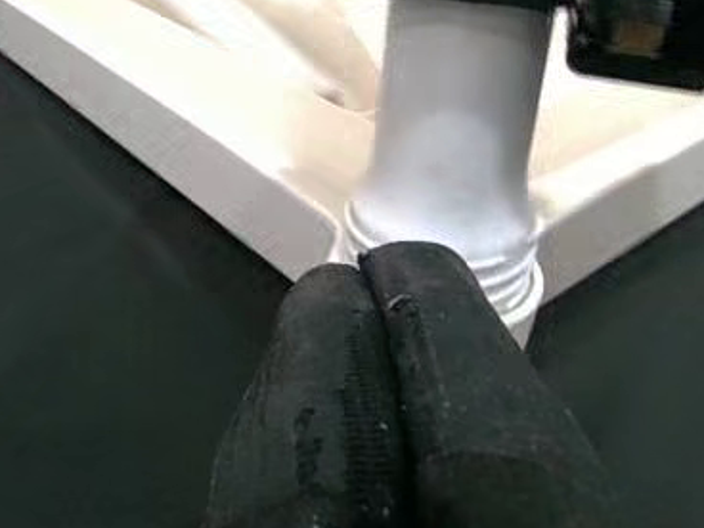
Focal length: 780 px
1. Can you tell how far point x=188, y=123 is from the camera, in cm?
26.7 cm
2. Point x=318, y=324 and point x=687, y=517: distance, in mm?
167 mm
